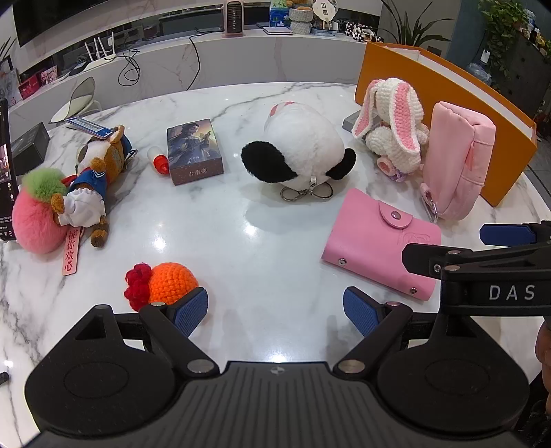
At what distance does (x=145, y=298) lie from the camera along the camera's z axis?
0.150 metres

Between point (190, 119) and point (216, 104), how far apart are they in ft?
0.187

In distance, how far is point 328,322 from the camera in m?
0.186

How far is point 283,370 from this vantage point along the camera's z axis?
60 mm

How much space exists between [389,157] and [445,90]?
0.155 m

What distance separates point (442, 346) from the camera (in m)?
0.060

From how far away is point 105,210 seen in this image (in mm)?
239

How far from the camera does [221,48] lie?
1.090m

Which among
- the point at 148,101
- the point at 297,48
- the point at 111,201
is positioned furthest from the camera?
the point at 297,48

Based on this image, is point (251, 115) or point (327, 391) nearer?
point (327, 391)

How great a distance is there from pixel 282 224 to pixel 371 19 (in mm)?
1902

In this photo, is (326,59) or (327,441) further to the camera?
(326,59)

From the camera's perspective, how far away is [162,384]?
50mm

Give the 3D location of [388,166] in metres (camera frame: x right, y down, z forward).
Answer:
(0.126, -0.073, 0.267)

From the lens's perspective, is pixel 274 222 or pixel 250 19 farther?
pixel 250 19

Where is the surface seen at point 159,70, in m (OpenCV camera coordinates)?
(-0.647, -0.875, 1.095)

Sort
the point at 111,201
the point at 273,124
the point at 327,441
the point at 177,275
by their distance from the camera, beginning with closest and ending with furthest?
the point at 327,441, the point at 177,275, the point at 273,124, the point at 111,201

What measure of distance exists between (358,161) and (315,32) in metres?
1.414

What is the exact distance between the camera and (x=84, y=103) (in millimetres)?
917

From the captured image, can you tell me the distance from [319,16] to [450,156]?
4.987ft

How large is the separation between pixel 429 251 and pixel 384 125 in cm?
20.1

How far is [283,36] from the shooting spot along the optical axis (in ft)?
3.635

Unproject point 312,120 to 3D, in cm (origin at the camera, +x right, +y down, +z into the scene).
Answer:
(3.3, -10.3, 22.2)
